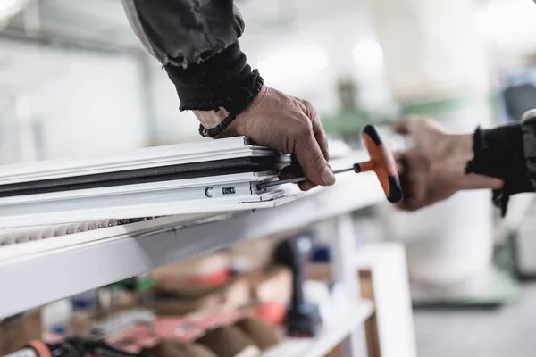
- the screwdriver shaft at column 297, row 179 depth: 86.6 cm
